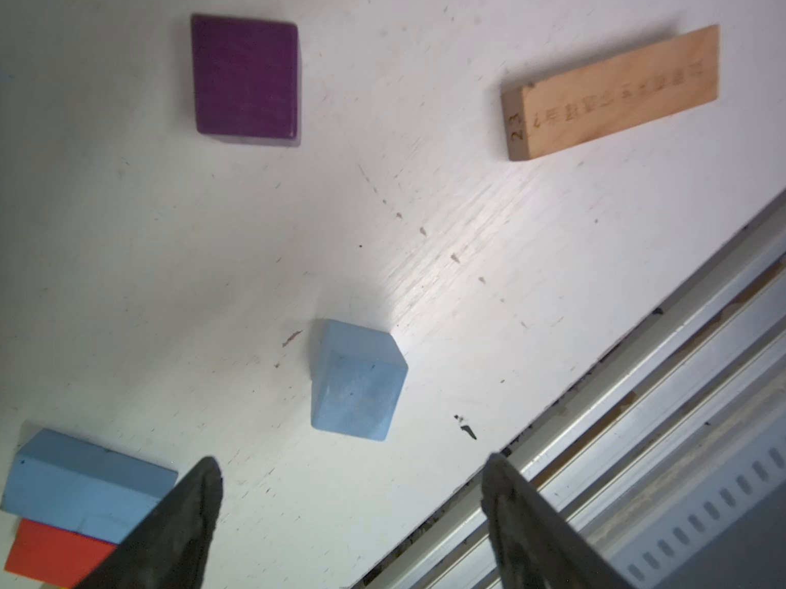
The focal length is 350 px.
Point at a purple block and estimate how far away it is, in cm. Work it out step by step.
Pixel: (244, 51)
Endpoints: (194, 76), (297, 78)
Apparent size = sqrt((297 - 194)**2 + (78 - 76)**2) = 103 px
True size ~ 2.9 cm
Distance = focal length * true size / apparent size = 350 * 2.9 / 103 = 9.9 cm
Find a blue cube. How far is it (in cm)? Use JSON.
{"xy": [360, 371], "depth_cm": 12.4}
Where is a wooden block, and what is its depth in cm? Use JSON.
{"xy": [654, 81], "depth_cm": 12.4}
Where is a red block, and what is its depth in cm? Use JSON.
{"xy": [53, 555], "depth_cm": 14.9}
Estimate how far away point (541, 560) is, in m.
0.067
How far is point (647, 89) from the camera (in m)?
0.124
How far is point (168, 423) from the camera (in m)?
0.155
